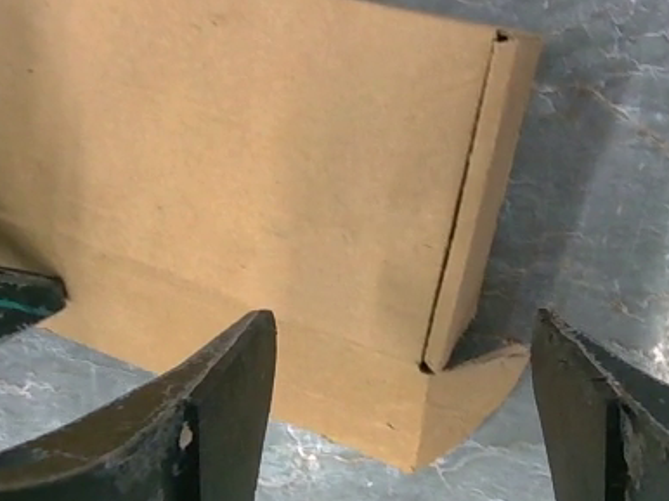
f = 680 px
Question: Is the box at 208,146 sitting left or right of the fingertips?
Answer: Left.

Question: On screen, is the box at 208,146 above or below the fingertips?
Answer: Above.

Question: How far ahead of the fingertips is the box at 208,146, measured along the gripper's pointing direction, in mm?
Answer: 63 millimeters.

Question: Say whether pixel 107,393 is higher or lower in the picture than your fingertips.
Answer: Lower.

